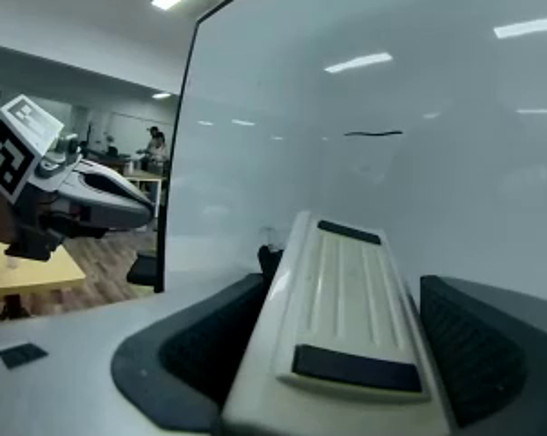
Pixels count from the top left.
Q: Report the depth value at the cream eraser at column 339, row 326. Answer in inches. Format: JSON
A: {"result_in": 3.1}
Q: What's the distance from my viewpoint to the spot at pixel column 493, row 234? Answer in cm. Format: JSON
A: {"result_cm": 20.4}
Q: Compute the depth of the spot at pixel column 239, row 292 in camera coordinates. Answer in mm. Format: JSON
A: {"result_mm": 88}
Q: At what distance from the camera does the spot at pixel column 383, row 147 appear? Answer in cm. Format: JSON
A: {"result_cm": 28.6}
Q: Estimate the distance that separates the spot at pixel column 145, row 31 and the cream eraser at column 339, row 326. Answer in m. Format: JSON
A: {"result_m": 5.239}
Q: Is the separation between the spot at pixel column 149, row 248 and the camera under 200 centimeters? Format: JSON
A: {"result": false}
